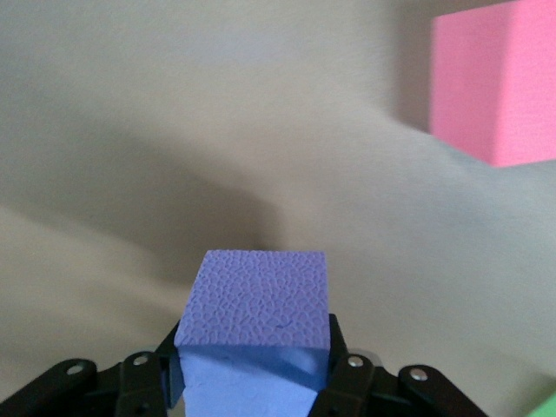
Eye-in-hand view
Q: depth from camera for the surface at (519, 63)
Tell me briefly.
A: The depth is 120 mm.
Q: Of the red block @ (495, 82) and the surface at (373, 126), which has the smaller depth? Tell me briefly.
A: I'd say the red block @ (495, 82).
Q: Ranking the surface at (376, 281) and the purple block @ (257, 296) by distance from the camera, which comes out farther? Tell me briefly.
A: the surface at (376, 281)
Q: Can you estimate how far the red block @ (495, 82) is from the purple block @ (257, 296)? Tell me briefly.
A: 130 mm
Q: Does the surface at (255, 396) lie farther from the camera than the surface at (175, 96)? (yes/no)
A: No.
